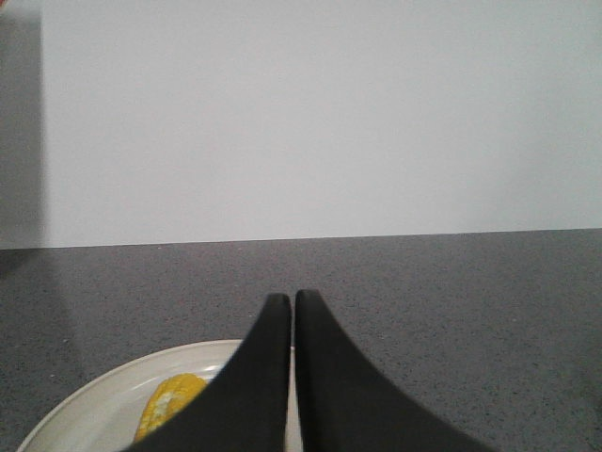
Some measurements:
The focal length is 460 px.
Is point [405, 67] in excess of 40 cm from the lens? Yep
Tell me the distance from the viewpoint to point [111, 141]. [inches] Approximately 24.3 in
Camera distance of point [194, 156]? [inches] Approximately 24.7 in
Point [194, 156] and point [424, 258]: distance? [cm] Approximately 32.8 cm
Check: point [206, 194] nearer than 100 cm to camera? Yep
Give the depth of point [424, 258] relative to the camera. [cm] Approximately 57.3 cm
